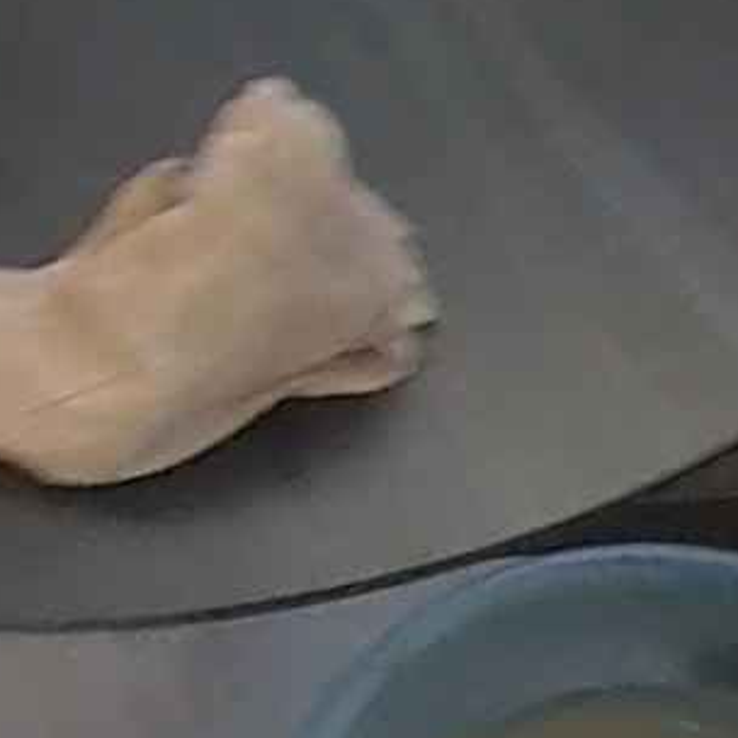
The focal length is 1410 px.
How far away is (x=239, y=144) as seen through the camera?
0.66 meters

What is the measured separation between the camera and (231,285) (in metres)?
0.66

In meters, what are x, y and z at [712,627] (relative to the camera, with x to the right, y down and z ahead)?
(0.141, 0.106, 0.565)

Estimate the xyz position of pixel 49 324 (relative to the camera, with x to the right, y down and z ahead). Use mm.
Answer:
(-149, -20, 691)

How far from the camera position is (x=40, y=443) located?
2.248 ft

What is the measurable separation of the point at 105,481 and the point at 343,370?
129 mm

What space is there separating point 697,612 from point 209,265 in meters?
0.27

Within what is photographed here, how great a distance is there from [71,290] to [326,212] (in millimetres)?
130

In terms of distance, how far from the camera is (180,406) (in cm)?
67.5

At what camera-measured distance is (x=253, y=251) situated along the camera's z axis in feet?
2.14

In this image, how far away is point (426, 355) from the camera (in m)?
0.74

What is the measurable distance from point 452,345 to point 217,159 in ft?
0.52

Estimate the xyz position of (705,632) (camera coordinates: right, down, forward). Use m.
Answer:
(0.139, 0.109, 0.569)

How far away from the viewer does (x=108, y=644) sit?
700 mm

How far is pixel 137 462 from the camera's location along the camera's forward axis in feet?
2.29

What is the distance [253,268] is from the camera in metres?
0.65
